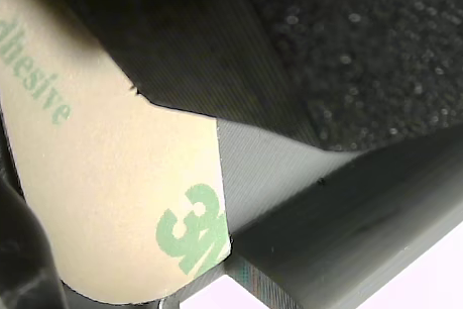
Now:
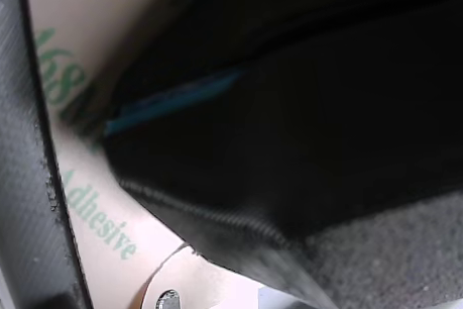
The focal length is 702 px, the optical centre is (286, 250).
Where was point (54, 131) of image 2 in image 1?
out of view
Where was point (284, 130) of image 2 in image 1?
out of view
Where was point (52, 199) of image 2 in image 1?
out of view
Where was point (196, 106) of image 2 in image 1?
out of view
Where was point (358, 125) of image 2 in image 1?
out of view
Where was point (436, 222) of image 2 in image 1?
out of view
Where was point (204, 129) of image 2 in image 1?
out of view
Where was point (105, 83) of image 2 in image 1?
out of view
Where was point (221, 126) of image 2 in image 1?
out of view
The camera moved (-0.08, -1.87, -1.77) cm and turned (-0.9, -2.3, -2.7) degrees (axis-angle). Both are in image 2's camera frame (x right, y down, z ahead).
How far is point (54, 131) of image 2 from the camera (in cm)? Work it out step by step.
Same point in image 1: out of view, so can't triangulate
Depth by eye ≈ 7.3 cm
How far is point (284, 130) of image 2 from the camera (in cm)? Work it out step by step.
Same point in image 1: out of view, so can't triangulate
Depth by eye ≈ 6.0 cm
